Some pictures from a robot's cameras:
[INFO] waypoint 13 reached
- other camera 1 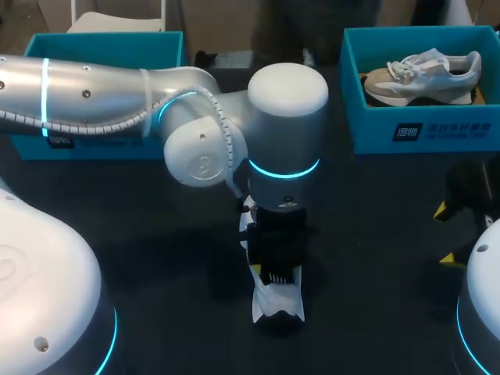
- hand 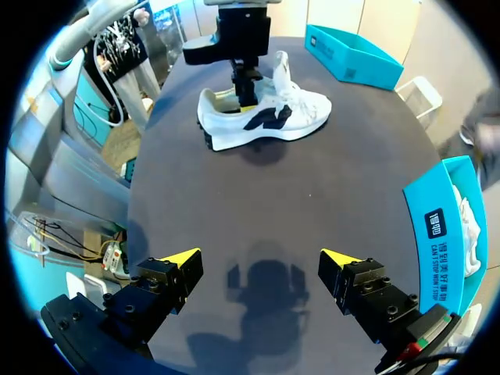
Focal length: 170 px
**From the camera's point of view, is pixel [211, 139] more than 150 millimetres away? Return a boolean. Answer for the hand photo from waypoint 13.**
True

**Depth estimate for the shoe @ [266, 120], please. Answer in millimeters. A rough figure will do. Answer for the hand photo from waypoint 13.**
285 millimetres.

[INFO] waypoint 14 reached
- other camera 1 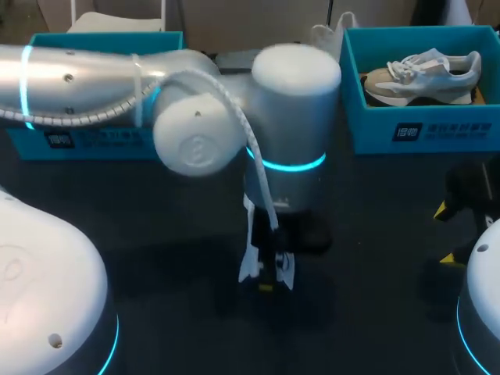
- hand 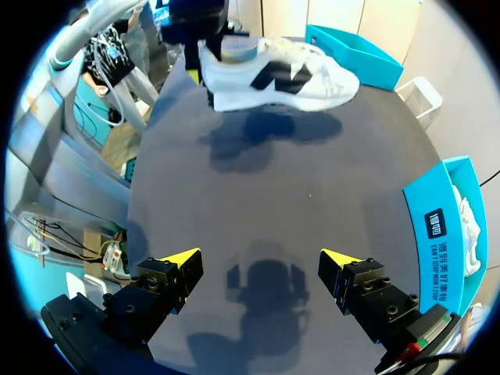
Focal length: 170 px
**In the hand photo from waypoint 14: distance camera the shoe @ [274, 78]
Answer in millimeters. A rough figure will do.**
208 millimetres.

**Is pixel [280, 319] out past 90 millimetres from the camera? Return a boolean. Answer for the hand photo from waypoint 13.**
True

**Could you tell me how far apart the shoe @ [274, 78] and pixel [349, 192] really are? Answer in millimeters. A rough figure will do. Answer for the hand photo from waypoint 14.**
245 millimetres.

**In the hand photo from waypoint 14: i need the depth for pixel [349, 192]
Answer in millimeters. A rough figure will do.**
288 millimetres.

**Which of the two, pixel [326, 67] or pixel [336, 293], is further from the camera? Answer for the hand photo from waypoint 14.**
Pixel [326, 67].

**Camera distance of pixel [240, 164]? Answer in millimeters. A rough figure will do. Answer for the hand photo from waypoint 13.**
318 millimetres.

